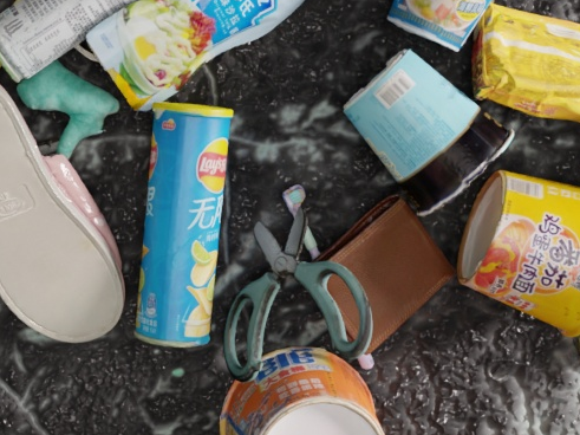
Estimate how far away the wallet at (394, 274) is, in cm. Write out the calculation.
Edge pixels: (347, 334), (440, 249)
Physical size parallel to the image plane ≈ 11.5 cm
Size in pixels = √((440 - 347)² + (334 - 249)²) = 126 px
Focal length ≈ 1080 px
Depth = focal length · physical size / size in pixels = 1080 · 11.5 / 126 = 98.6 cm
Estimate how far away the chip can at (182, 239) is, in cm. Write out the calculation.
Edge pixels: (193, 104), (173, 347)
Physical size parallel to the image plane ≈ 21.6 cm
Size in pixels = √((193 - 173)² + (347 - 104)²) = 244 px
Depth = focal length · physical size / size in pixels = 1080 · 21.6 / 244 = 95.6 cm
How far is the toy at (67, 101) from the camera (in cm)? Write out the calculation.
Edge pixels: (48, 65), (95, 135)
Physical size parallel to the image plane ≈ 7.5 cm
Size in pixels = √((95 - 48)² + (135 - 65)²) = 84 px
Depth = focal length · physical size / size in pixels = 1080 · 7.5 / 84 = 96.4 cm
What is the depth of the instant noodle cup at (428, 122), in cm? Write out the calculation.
Edge pixels: (371, 79), (473, 180)
Physical size parallel to the image plane ≈ 12.7 cm
Size in pixels = √((473 - 371)² + (180 - 79)²) = 144 px
Depth = focal length · physical size / size in pixels = 1080 · 12.7 / 144 = 95.2 cm
